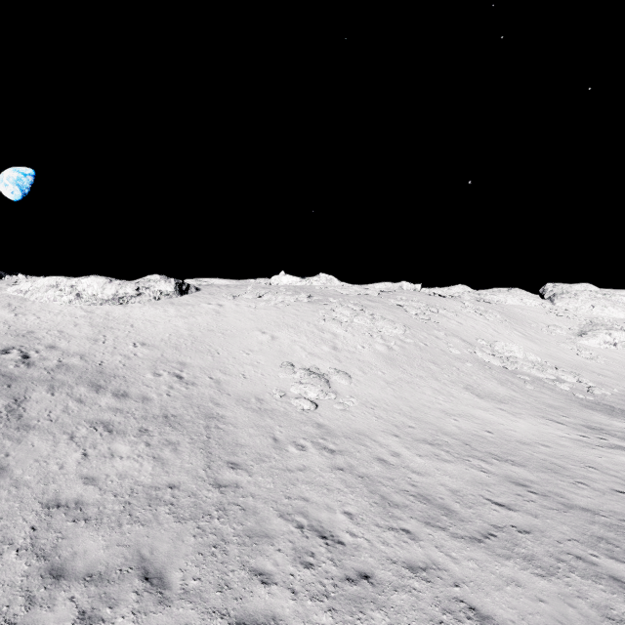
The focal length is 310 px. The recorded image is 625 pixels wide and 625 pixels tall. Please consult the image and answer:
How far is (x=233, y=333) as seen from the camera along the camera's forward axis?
23.7 meters

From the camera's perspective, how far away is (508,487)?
11422mm

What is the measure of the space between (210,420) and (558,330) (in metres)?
45.9

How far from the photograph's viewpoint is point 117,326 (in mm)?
22719

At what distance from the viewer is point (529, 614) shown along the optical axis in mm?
6762

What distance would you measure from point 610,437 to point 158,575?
22117 mm

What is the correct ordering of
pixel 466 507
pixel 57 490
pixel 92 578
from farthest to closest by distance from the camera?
pixel 466 507 → pixel 57 490 → pixel 92 578

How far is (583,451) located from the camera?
14875 mm

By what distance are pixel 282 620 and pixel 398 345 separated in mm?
21005

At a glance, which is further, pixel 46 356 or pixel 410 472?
pixel 46 356

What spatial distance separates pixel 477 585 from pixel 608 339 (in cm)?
4621

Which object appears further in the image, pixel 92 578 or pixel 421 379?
pixel 421 379

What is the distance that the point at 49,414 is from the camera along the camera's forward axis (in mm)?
11625

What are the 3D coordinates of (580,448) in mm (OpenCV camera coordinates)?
(13008, 6611, 15164)

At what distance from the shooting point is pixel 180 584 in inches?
254

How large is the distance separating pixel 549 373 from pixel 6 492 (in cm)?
3281

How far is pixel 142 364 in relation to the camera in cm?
1725

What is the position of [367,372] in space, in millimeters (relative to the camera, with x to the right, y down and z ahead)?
(3617, 3937, 20484)

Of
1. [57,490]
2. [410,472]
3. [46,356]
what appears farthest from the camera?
[46,356]

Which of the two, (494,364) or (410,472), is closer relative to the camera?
(410,472)

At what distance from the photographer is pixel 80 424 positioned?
450 inches

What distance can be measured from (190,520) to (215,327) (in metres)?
17.5

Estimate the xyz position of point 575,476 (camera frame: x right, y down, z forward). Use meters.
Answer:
(10.70, 6.65, 12.71)
